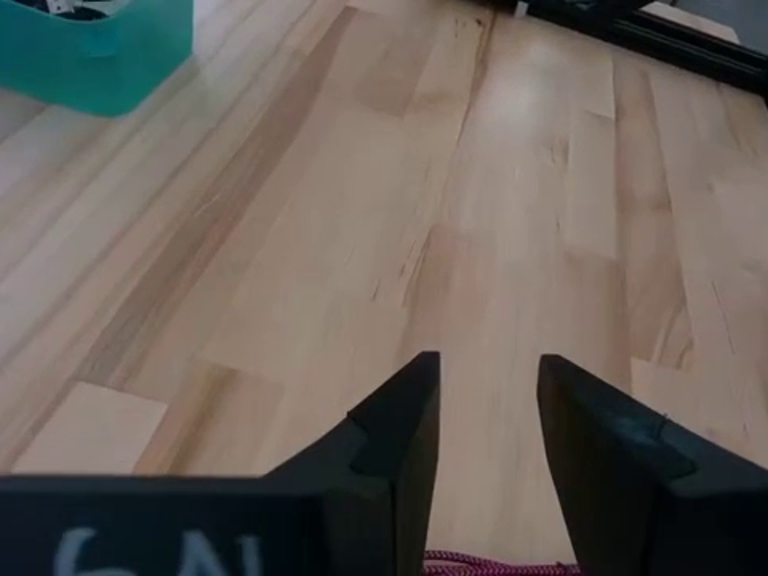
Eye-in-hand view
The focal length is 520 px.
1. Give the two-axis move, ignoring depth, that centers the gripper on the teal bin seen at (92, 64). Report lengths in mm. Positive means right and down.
[-223, -79]
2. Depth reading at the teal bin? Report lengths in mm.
304
